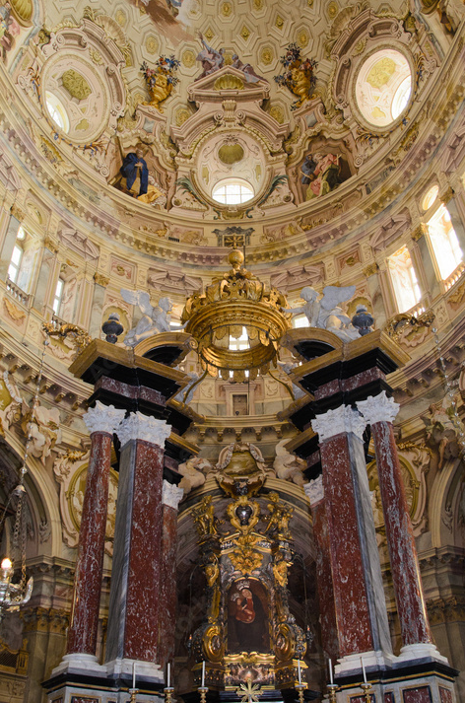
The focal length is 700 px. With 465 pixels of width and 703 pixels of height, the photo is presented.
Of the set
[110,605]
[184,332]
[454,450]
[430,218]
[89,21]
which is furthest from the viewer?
[89,21]

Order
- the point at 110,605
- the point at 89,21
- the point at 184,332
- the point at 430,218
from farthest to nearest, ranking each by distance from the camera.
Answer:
1. the point at 89,21
2. the point at 430,218
3. the point at 184,332
4. the point at 110,605

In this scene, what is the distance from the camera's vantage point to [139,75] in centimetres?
2327

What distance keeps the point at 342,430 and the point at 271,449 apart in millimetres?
7773

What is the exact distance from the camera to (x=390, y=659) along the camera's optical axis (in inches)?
341

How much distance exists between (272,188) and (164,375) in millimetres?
13741

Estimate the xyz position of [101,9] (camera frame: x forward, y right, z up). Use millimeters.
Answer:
(22008, -4153, 10876)

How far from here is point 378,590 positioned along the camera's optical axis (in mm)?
9328

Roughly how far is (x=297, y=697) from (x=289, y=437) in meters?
7.36

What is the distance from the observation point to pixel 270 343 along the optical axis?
12.4 m

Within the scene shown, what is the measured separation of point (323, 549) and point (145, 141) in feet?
52.1

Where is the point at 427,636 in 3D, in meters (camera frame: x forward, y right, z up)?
(8.67, 2.36, -3.45)

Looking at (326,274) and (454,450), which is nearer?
(454,450)

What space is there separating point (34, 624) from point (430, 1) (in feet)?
59.4

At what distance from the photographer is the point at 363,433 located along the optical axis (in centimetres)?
1085

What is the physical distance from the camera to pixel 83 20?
21402mm

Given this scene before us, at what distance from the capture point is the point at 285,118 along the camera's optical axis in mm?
23989

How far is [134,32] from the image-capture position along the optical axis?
23.0m

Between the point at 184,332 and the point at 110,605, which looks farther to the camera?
the point at 184,332

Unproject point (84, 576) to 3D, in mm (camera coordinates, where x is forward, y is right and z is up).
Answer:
(9282, -1937, -2929)

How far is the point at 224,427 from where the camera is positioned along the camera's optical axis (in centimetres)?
1829

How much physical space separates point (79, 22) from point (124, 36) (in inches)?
71.8

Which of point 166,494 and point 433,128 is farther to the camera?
point 433,128
